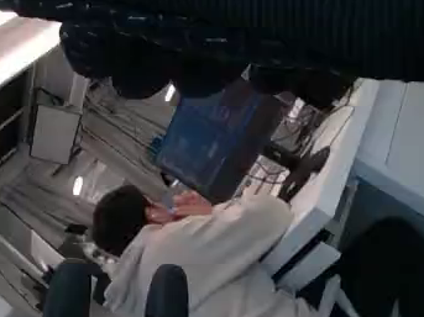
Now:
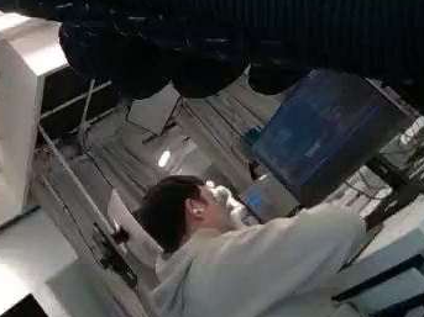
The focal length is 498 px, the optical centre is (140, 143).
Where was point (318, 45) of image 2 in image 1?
on the gripper
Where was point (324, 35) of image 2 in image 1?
on the gripper
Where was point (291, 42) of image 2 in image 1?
on the gripper
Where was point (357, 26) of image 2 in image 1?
on the gripper
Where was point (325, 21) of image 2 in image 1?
on the gripper
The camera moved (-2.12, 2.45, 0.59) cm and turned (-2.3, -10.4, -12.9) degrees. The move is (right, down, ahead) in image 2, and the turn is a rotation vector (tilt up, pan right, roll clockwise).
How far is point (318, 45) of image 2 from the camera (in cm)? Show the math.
Match in image 1: it moves with the camera, so can't triangulate
Estimated depth ~ 6.4 cm
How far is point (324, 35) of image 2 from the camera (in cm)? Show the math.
Match in image 1: it moves with the camera, so can't triangulate
Estimated depth ~ 6.3 cm
